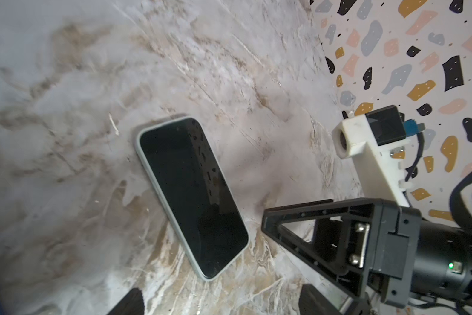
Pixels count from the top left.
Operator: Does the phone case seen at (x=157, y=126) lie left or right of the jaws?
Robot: Should be left.
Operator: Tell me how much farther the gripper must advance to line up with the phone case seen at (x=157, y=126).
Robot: 13.5 centimetres from the fingertips.
